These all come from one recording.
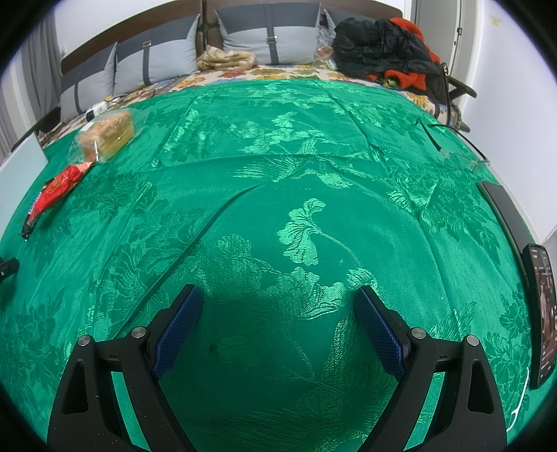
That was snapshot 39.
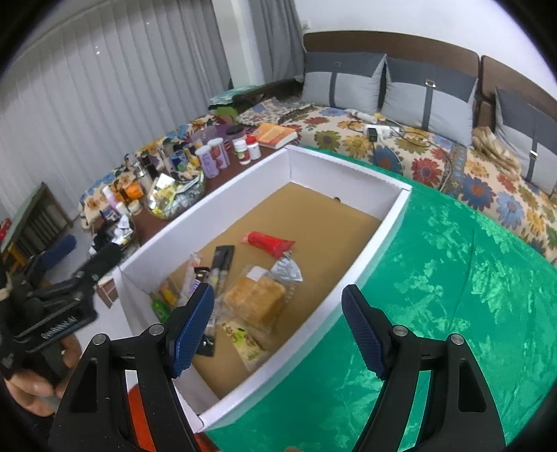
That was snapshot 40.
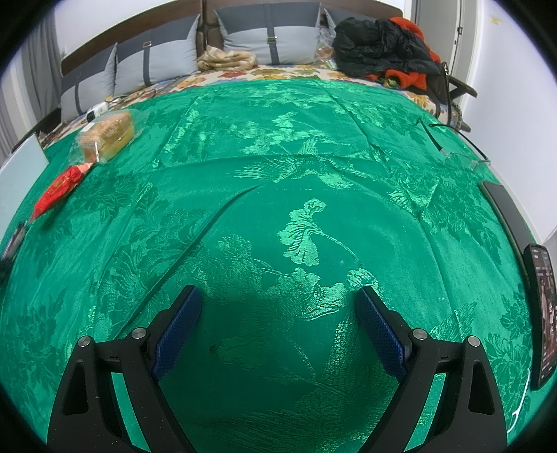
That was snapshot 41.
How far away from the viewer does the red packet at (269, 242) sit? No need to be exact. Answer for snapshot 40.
approximately 37 cm
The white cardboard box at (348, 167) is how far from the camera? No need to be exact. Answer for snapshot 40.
approximately 40 cm
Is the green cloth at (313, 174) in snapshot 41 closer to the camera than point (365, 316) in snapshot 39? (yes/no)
no
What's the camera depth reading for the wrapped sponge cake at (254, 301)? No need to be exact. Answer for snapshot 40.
approximately 29 cm
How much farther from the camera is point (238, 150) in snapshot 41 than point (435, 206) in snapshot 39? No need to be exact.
5 cm
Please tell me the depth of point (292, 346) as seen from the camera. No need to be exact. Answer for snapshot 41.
approximately 10 cm
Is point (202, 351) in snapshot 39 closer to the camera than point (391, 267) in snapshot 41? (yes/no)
yes
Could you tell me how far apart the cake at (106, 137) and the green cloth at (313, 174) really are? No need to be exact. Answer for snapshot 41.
approximately 26 cm
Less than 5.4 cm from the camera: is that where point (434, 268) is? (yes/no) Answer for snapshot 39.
no
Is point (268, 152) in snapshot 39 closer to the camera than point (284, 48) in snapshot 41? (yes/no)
yes
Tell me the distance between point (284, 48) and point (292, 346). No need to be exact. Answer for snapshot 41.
approximately 124 cm
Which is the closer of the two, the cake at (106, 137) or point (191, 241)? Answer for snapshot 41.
point (191, 241)
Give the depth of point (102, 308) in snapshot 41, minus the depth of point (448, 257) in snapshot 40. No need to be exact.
-22 cm
